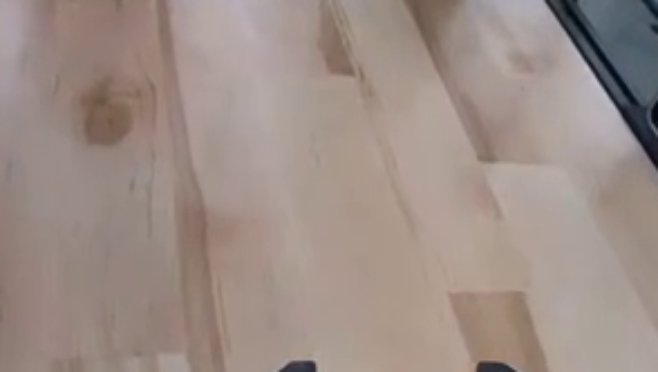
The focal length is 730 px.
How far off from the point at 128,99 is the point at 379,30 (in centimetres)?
13.8

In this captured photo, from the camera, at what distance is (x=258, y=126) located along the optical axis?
30.4 centimetres

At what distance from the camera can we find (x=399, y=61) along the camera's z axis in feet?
1.183

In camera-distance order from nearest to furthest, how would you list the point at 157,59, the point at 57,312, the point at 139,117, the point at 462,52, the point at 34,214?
the point at 57,312
the point at 34,214
the point at 139,117
the point at 157,59
the point at 462,52

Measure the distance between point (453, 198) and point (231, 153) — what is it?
0.299ft

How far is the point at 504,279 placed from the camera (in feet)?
0.887

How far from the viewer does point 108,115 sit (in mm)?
290

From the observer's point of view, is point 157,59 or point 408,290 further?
point 157,59

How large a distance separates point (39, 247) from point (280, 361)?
0.288 ft

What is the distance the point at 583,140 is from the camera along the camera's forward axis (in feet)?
1.137

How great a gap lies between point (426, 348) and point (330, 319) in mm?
34

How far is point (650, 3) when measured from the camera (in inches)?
101.44

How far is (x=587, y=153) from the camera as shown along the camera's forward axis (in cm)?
34.0

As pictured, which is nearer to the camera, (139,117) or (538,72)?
(139,117)

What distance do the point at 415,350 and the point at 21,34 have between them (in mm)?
211

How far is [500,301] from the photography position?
26.2 cm

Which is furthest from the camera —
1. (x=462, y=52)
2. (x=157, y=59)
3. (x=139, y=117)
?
(x=462, y=52)

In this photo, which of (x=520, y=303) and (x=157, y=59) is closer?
(x=520, y=303)

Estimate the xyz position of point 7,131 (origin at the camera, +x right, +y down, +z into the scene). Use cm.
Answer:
(-11.8, -2.0, 27.2)

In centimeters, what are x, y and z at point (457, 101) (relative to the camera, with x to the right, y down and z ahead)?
(6.1, -3.9, 34.7)

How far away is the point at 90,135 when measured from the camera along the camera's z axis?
0.279m

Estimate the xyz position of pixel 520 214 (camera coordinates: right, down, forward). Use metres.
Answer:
(0.079, 0.012, 0.299)

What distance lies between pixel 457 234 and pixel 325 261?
57 millimetres
